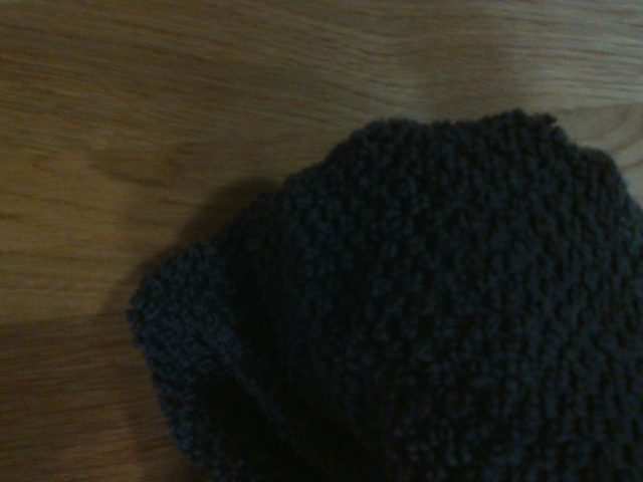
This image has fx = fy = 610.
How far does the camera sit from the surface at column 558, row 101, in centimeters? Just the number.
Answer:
19.9
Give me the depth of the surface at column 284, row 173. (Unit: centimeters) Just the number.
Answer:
18.9
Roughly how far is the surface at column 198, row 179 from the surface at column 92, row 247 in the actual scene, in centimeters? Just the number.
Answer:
3.7
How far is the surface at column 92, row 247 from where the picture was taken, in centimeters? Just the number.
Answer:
18.2
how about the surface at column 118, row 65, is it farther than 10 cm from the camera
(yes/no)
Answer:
yes
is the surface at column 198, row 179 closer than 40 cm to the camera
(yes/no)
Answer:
yes
